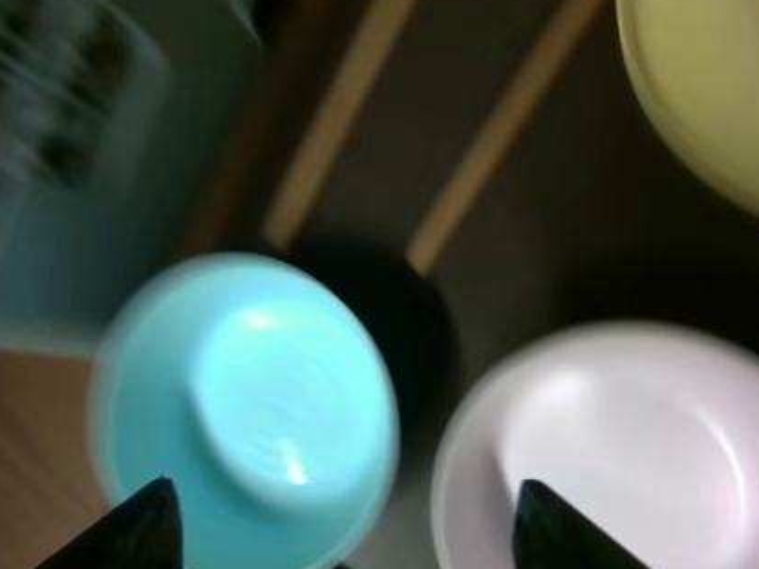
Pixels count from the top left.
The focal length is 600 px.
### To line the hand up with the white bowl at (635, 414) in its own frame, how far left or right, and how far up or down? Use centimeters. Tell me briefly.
It's 10.7 cm to the right and 5.1 cm down.

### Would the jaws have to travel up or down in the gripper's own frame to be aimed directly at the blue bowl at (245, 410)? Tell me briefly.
The gripper should go down.

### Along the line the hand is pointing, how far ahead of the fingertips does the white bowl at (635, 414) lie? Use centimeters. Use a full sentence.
For the fingertips to be even with the white bowl at (635, 414), the arm must advance 10.9 cm.

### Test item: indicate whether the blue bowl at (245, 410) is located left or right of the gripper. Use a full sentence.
To line up with the blue bowl at (245, 410), the gripper must shift left.

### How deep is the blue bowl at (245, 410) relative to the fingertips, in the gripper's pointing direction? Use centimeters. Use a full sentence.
The approach-axis offset between the TCP and the blue bowl at (245, 410) is 15.2 cm.

